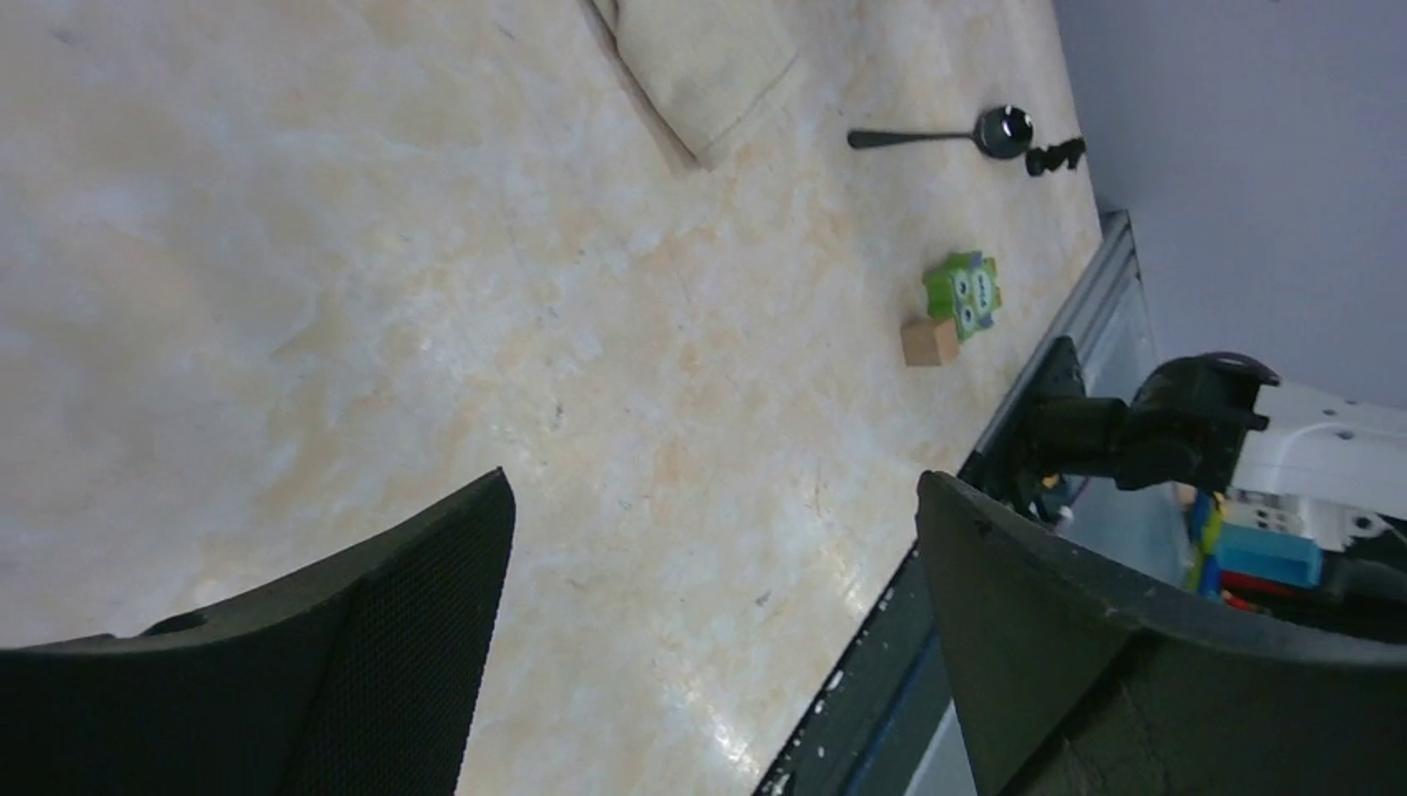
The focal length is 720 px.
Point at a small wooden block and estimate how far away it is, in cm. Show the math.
Position in the image: (929, 335)
Edge pixels: (903, 342), (958, 342)
Size in pixels = 958 − 903 = 55 px
Real size ≈ 3.4 cm
Depth = focal length × real size / size in pixels = 720 × 3.4 / 55 = 44.5 cm
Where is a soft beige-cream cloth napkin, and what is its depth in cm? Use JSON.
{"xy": [705, 48], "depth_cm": 31.7}
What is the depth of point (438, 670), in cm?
10.8
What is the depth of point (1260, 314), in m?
0.724
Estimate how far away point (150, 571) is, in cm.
19.7
